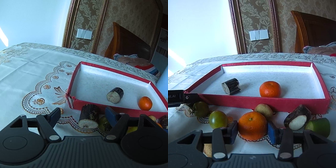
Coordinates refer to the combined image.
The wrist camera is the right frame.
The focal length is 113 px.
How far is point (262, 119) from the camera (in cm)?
13.5
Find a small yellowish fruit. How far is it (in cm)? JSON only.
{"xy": [264, 110], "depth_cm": 17.3}
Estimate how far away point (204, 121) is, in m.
0.202
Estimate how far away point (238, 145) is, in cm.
15.0
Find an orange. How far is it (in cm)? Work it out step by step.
Position in the image: (270, 89)
Edges: (259, 89), (280, 89)
Span in the image = 280 - 259 = 21 px
Actual span ≈ 4.2 cm
Distance from the camera = focal length × actual span / span in the image = 113 × 4.2 / 21 = 22.6 cm
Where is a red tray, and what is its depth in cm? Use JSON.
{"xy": [259, 103], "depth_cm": 19.1}
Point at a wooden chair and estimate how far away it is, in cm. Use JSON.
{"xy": [313, 31], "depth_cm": 95.7}
